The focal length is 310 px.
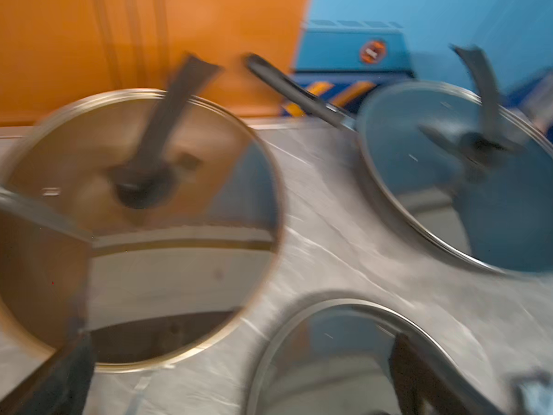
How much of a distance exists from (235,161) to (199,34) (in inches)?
7.12

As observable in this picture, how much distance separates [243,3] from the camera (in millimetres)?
391

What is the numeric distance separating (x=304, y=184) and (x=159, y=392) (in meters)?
0.310

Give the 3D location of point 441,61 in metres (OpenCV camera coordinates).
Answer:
(0.294, -0.248, 0.572)

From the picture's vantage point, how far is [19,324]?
0.242 metres

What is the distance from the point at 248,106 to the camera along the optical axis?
54.0cm

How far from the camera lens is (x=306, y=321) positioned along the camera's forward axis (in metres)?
0.379

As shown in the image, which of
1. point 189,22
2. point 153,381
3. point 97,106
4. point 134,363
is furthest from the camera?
point 189,22

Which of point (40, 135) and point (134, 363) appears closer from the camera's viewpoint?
point (134, 363)

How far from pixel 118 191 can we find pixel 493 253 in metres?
0.486

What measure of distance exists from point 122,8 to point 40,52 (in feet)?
0.424

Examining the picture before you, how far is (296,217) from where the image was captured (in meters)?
0.454

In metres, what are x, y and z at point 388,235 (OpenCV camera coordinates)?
(0.157, 0.035, 0.471)

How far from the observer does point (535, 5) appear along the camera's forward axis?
0.523 meters

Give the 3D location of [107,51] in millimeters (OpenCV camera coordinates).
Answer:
(-237, -203, 392)

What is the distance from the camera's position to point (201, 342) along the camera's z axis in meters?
0.265

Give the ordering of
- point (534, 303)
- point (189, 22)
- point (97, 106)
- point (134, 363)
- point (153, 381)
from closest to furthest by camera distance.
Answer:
point (134, 363) → point (153, 381) → point (97, 106) → point (189, 22) → point (534, 303)

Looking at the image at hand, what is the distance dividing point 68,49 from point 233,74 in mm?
235

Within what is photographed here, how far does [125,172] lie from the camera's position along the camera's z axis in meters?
0.265

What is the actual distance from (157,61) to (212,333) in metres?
0.358

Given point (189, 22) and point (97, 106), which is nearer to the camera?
point (97, 106)

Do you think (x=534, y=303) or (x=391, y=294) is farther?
(x=534, y=303)

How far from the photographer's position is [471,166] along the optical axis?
418mm
